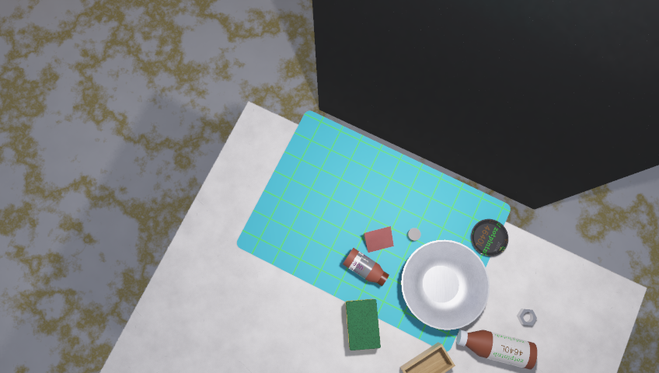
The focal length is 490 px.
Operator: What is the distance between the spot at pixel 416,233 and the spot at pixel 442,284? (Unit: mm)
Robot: 122
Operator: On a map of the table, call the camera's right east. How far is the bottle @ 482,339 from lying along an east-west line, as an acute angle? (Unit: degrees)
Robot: 14
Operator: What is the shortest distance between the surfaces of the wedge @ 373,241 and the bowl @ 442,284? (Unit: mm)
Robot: 56
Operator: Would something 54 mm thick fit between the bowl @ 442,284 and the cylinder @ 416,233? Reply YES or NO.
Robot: NO
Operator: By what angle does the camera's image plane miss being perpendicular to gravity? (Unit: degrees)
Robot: 11
